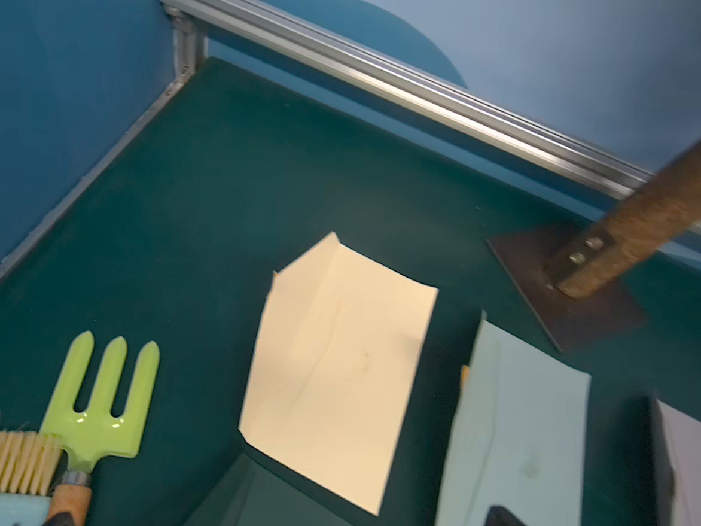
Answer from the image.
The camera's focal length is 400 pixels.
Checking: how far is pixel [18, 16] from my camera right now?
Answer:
297 mm
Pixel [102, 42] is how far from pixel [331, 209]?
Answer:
290 mm
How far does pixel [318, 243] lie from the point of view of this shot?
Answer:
391 mm
